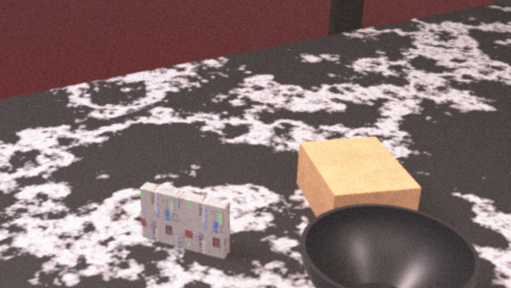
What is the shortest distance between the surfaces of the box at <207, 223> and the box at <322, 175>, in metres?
0.125 meters
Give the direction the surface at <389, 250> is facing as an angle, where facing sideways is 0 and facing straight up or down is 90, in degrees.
40 degrees
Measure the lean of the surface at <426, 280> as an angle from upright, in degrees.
46 degrees
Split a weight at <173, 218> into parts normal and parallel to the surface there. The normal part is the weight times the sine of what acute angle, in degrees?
0 degrees
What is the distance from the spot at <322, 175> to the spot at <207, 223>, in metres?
0.163 meters
